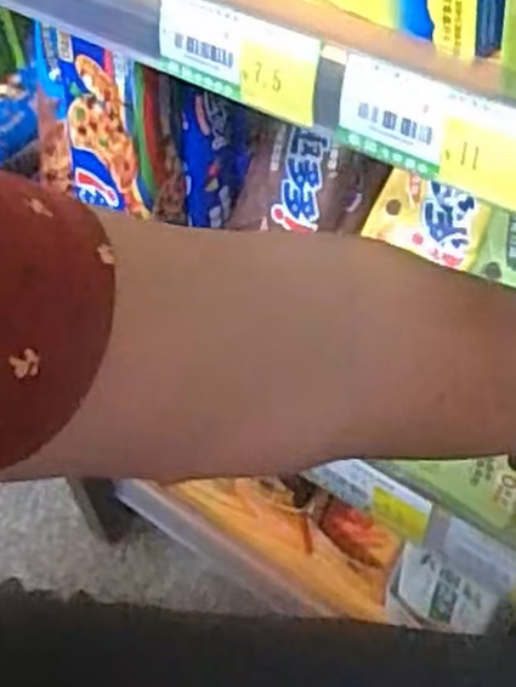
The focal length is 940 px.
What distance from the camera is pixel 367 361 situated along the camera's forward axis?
0.344 meters

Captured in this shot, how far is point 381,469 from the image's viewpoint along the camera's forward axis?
0.569m

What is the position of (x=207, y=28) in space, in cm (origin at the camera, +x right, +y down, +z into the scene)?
(-2.1, -12.8, 36.8)

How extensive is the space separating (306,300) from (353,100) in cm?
7.7

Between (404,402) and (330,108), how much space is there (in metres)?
0.113

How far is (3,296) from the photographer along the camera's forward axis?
24.3 centimetres

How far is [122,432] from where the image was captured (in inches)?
12.24

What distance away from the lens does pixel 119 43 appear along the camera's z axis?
401 millimetres

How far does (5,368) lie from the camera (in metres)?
0.245

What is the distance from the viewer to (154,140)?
1.740 ft

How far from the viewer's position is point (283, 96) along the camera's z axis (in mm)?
362

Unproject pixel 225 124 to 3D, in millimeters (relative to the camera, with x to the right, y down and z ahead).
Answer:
(-20, -131, 554)

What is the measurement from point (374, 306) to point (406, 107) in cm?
7.3

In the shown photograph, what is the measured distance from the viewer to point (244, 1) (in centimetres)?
35.7

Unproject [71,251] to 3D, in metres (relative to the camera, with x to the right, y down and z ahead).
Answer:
(-0.051, -0.025, 0.259)

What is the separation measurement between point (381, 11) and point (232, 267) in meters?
0.110
